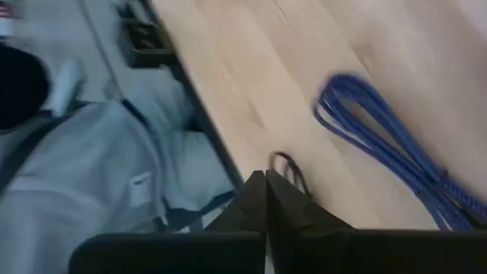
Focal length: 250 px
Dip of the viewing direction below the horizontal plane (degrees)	47°
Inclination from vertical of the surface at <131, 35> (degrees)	8°
